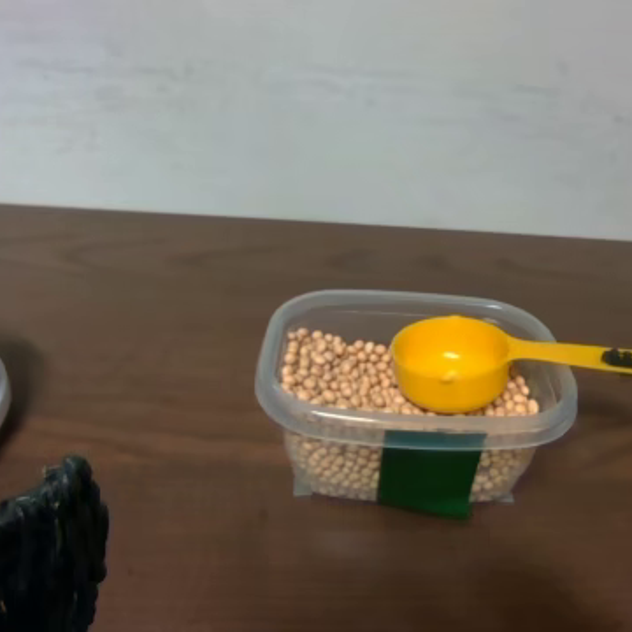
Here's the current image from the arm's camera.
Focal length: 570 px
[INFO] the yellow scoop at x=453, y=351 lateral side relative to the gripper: right
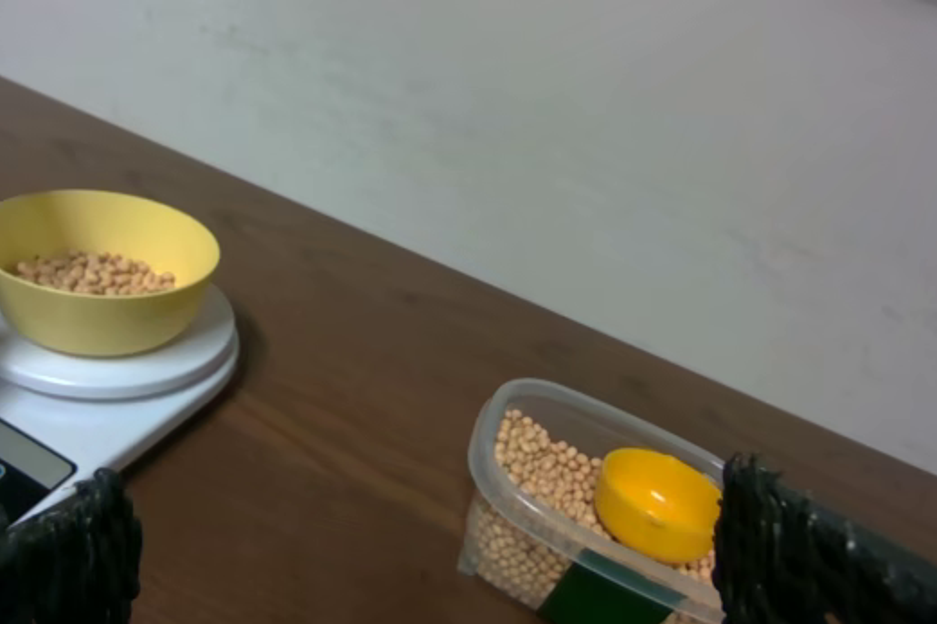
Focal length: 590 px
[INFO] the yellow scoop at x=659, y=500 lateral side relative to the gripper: right
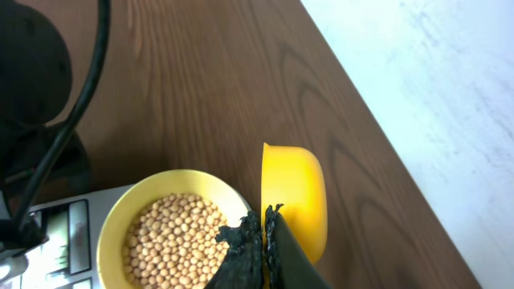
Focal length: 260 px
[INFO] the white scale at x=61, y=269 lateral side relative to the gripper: left
